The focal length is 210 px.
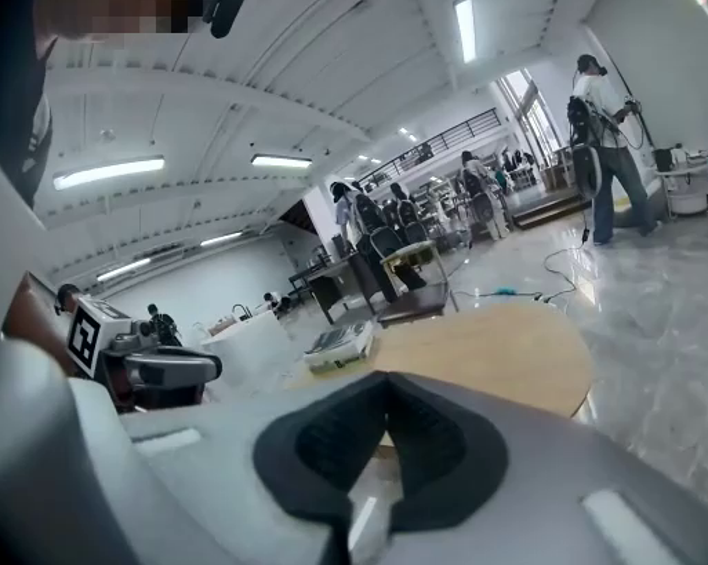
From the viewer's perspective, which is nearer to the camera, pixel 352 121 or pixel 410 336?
pixel 410 336

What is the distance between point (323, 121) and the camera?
106.73 inches

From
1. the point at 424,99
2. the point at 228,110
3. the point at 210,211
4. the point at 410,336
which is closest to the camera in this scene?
the point at 410,336

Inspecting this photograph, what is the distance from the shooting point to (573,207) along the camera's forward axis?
81.44 inches

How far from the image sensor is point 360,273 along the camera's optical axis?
2.607 meters

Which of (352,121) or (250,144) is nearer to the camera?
(250,144)

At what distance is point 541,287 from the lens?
1208 mm

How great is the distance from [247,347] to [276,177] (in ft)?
11.473

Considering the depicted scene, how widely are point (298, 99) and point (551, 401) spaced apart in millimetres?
3463

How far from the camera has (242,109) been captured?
195.3 cm

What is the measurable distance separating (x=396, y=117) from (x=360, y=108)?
0.914 meters

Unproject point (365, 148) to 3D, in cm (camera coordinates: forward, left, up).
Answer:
(386.5, -15.9, 280.1)

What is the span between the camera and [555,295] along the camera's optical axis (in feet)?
3.361

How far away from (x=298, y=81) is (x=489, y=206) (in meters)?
3.124

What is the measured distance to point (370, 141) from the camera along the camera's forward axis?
3.758 m

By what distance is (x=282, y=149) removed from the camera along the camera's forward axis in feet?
10.592

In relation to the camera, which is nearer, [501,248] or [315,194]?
[501,248]

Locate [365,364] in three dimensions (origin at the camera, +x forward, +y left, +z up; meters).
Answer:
(0.727, -0.034, -0.294)

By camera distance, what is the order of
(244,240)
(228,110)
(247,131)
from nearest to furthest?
(228,110)
(247,131)
(244,240)

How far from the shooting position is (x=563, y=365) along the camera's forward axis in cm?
28.5

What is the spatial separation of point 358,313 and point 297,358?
40.45 inches

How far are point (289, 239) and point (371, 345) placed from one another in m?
5.165

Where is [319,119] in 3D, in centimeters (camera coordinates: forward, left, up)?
(262.9, 59.7, 242.0)
